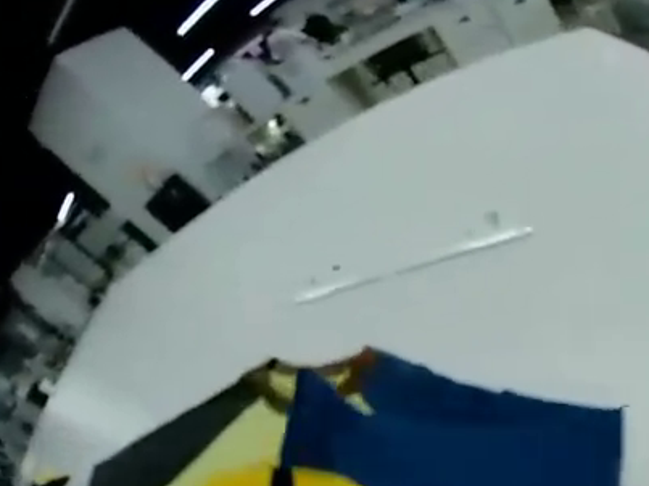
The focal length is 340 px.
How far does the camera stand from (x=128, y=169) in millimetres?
2503

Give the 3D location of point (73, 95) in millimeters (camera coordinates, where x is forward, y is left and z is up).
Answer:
(2071, 1985, 1378)

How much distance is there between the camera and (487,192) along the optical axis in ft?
1.168

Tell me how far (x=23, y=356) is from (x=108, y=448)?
18.791ft

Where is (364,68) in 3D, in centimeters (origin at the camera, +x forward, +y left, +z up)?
(273.6, -40.2, 157.6)

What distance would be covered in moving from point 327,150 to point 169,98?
2533mm

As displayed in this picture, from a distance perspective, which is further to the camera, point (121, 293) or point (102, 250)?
point (102, 250)

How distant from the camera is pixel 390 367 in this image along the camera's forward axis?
0.262m

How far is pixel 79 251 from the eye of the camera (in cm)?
496.0

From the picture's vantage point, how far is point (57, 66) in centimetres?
188.8

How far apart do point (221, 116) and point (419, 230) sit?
2358 mm

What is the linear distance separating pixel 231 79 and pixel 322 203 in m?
1.965

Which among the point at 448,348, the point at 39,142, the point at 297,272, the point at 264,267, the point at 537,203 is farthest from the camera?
the point at 39,142

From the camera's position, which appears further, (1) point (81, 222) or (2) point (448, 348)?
(1) point (81, 222)

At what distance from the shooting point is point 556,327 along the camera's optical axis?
204 mm

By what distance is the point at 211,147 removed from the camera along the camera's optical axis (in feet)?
8.374

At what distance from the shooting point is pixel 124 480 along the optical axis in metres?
0.348

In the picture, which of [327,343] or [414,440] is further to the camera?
[327,343]

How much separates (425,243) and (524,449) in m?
0.241

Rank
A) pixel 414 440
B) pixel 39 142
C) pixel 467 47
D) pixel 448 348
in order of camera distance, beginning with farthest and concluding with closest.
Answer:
pixel 39 142
pixel 467 47
pixel 448 348
pixel 414 440

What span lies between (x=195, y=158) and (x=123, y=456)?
2.589 m

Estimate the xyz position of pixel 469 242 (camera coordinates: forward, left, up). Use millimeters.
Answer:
(321, -146, 6)

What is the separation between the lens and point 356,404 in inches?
9.96
